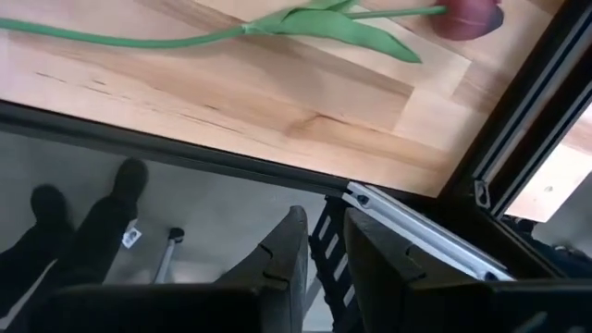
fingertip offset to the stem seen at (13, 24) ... 17.6 centimetres to the left, 7.3 centimetres up, 9.2 centimetres forward.
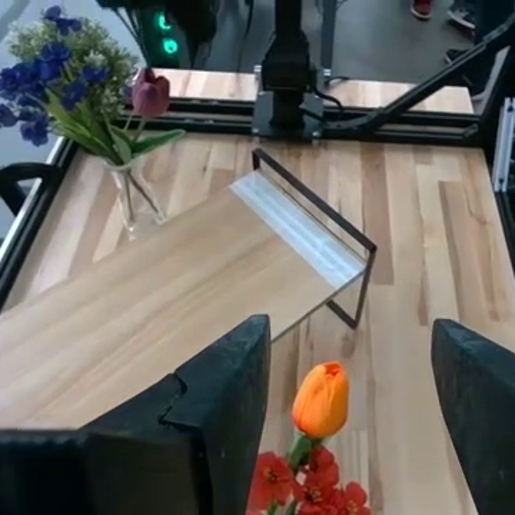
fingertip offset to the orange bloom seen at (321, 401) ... 0.8 centimetres to the left, 11.2 centimetres down, 12.8 centimetres forward.
